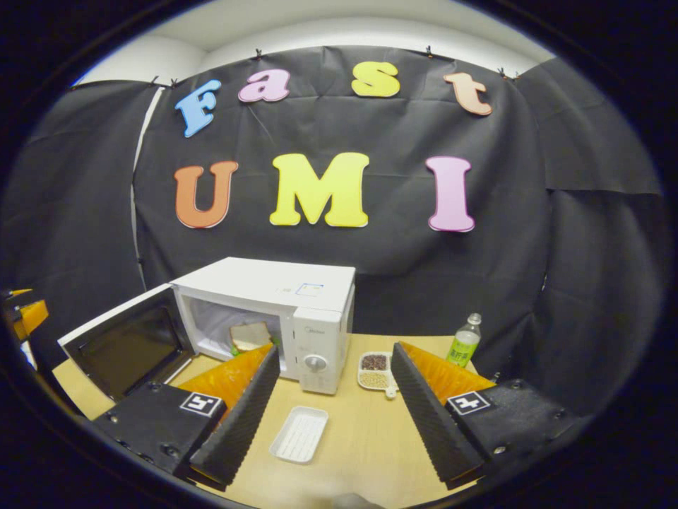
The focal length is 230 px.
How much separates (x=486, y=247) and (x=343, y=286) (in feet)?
1.897

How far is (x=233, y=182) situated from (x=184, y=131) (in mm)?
440

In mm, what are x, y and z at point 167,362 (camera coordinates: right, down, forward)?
(-416, 298, 372)

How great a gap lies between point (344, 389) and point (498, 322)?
2.335 feet

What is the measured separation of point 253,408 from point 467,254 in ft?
2.670

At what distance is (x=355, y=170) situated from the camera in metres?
0.755

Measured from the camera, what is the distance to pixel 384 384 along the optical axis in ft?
1.447

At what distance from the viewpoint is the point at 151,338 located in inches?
13.63

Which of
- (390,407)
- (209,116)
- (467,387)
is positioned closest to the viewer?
(467,387)

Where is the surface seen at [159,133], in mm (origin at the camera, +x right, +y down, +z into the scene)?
(-878, -701, 687)

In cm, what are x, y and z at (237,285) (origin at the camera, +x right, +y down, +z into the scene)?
(-22.6, 7.7, 46.5)

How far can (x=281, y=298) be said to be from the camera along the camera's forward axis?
0.408m

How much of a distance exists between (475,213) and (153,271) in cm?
144.3

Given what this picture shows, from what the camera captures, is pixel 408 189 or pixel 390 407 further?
pixel 408 189

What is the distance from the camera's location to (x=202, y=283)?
0.463 metres

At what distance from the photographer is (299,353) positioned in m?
0.374

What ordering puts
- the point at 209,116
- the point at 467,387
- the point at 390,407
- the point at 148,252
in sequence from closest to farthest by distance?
the point at 467,387 < the point at 390,407 < the point at 209,116 < the point at 148,252

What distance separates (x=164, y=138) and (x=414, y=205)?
1.184 metres

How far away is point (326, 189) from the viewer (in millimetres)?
777

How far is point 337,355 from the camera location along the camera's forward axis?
37.0 cm

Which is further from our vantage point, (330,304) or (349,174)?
(349,174)

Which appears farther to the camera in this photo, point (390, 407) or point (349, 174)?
point (349, 174)

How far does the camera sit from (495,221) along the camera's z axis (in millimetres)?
669
